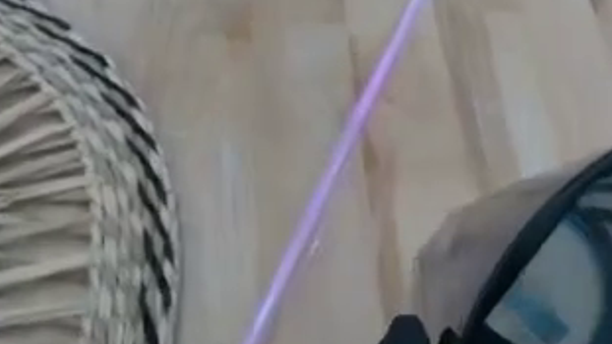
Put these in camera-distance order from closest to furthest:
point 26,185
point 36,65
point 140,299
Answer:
point 140,299
point 26,185
point 36,65

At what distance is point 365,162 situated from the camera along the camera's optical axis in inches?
10.87

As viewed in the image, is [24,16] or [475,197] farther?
[24,16]

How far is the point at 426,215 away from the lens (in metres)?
0.26

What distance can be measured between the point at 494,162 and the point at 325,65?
91mm

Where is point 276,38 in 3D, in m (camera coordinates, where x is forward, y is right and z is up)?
(0.314, -0.013, 0.063)

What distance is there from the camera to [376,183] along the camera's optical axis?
27.0cm

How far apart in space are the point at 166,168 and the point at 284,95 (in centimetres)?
6.4

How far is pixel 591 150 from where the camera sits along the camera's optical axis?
0.29 metres

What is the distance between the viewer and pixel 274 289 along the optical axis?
0.24 metres

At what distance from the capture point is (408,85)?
0.30m

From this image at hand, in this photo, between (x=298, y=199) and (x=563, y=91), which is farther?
(x=563, y=91)

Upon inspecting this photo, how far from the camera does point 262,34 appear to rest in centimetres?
31.4

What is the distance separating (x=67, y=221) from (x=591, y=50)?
0.27m

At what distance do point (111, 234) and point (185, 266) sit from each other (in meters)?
0.03

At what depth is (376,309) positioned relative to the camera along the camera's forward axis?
0.24 metres

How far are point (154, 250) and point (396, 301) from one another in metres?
0.09

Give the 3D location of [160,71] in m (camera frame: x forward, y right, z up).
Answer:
(0.296, -0.064, 0.044)

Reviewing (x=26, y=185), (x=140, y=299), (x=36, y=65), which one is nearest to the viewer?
(x=140, y=299)

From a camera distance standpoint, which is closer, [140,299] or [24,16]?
[140,299]

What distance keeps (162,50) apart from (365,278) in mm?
142

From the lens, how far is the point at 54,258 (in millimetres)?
235

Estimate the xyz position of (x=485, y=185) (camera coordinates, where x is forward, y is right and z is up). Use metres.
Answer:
(0.274, 0.079, -0.006)
